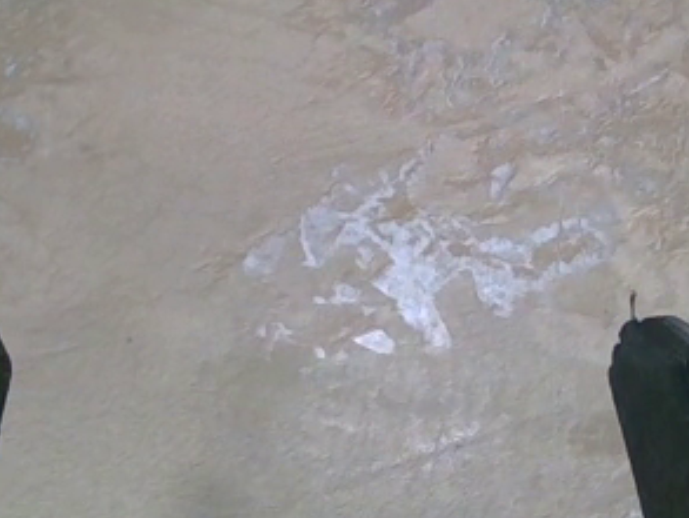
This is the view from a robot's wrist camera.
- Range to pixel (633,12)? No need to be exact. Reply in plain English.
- Pixel (633,12) sits about 24cm away.
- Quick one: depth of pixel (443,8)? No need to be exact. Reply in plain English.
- Its depth is about 25cm.
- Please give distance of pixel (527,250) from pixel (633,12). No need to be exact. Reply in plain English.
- Somewhere around 7cm.
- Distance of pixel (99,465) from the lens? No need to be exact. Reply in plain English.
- The depth is 21cm.
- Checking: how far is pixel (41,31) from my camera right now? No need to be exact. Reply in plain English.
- I'd estimate 27cm.
